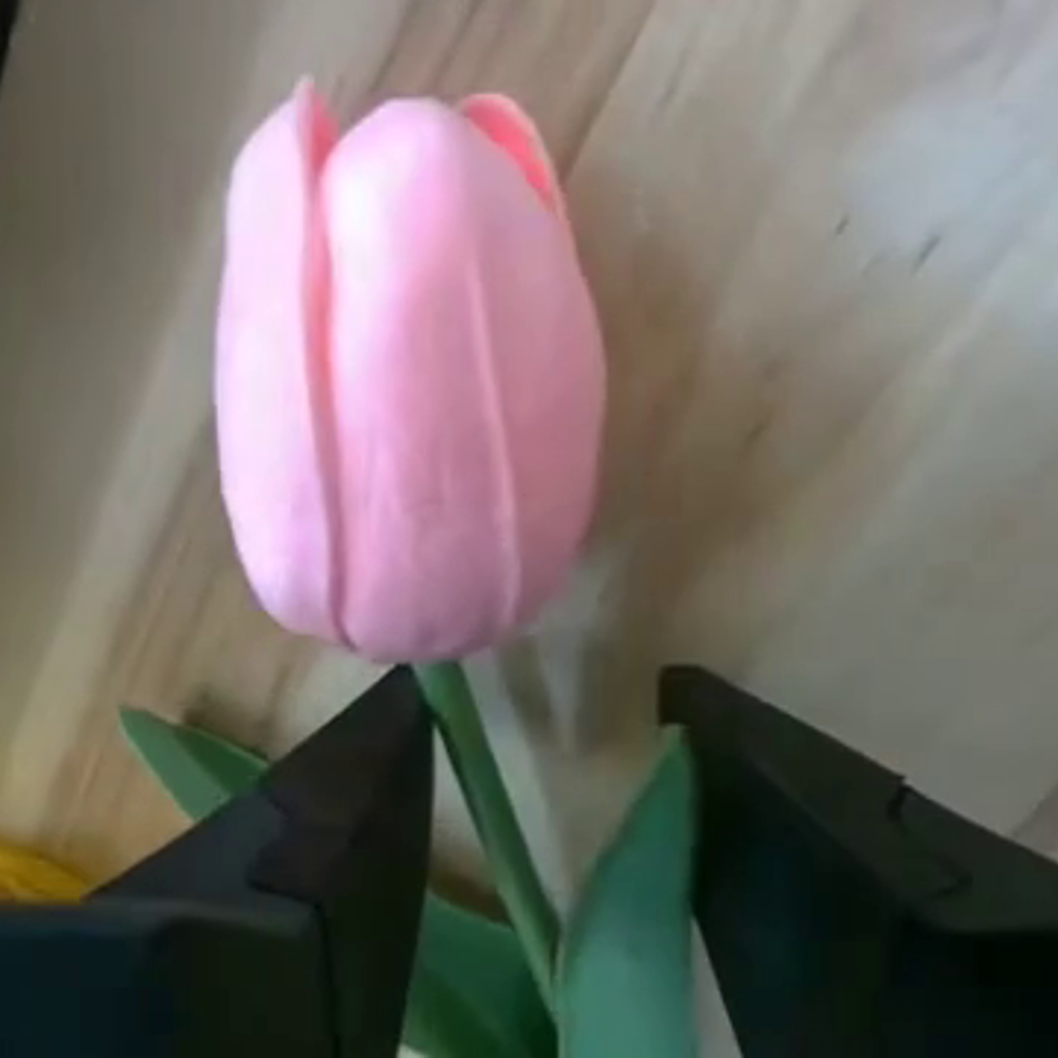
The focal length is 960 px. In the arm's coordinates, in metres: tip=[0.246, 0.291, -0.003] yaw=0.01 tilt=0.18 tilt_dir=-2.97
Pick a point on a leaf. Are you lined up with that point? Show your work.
Leaf: at (633, 886)
Spot straight below the gripper: (553, 694)
Gap right in the picture ≈ 0.011 m
Gap up in the picture ≈ -0.010 m
Picture right, in the arm's axes = (cos(yaw), sin(yaw)) = (cos(0.01), sin(0.01)) = (1.000, 0.010)
Picture up, in the arm's axes = (-sin(yaw), cos(yaw)) = (-0.010, 1.000)
Move = gap right · picture right + gap up · picture up = 0.011 · (1.000, 0.010) + (-0.010) · (-0.010, 1.000) = (0.011, -0.010) m
Target = tip + move = (0.246, 0.291) + (0.011, -0.010) = (0.257, 0.281) m
Length of the move = √(0.011² + (-0.010)²) = 0.015 m
Lined up (within 0.02 m)? 0.015 < 0.02, so yes
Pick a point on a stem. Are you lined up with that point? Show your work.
Stem: at (462, 721)
Spot straight below the gripper: (553, 694)
Gap right in the picture ≈ -0.008 m
Gap up in the picture ≈ 0.004 m
Picture right, in the arm's axes = (cos(yaw), sin(yaw)) = (cos(0.01), sin(0.01)) = (1.000, 0.010)
Picture up, in the arm's axes = (-sin(yaw), cos(yaw)) = (-0.010, 1.000)
Move = gap right · picture right + gap up · picture up = -0.008 · (1.000, 0.010) + 0.004 · (-0.010, 1.000) = (-0.008, 0.004) m
Target = tip + move = (0.246, 0.291) + (-0.008, 0.004) = (0.238, 0.295) m
Length of the move = √((-0.008)² + 0.004²) = 0.009 m
Lined up (within 0.02 m)? 0.009 < 0.02, so yes
